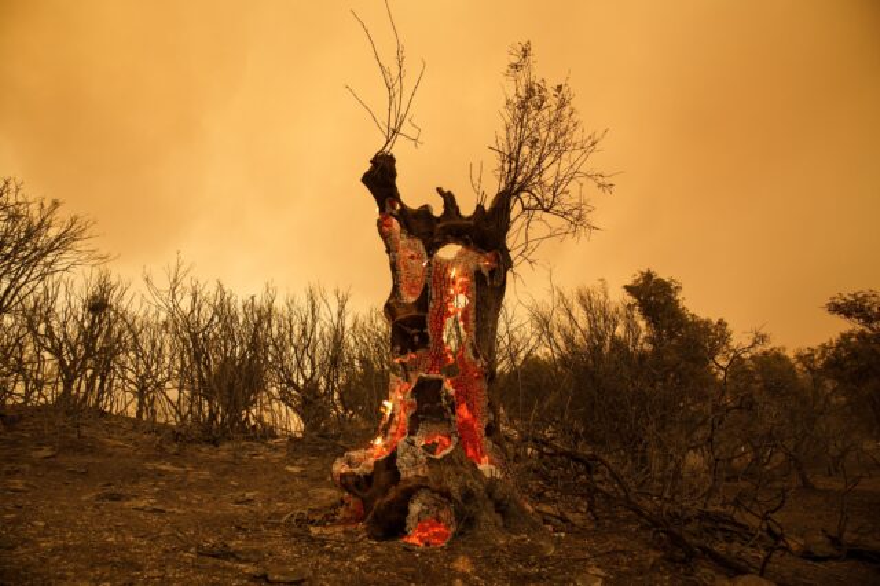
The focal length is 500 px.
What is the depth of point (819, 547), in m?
3.541
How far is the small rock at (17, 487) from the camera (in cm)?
538.3
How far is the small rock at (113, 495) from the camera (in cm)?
539.8
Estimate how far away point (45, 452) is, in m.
7.141
